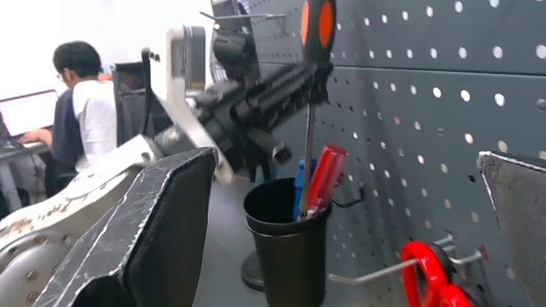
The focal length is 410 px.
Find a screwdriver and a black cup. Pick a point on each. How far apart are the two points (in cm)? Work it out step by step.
Screwdriver: at (317, 25), depth: about 32.3 cm
Black cup: at (288, 260), depth: about 36.4 cm
Offset across the image: about 20.3 cm
Depth offset = 36.4 - 32.3 = 4.1 cm
Total distance = sqrt(offset across the image^2 + depth offset^2) = sqrt(20.3^2 + 4.1^2) = 20.7 cm
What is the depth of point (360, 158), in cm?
37.7
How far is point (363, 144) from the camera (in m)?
0.36
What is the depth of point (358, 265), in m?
0.44
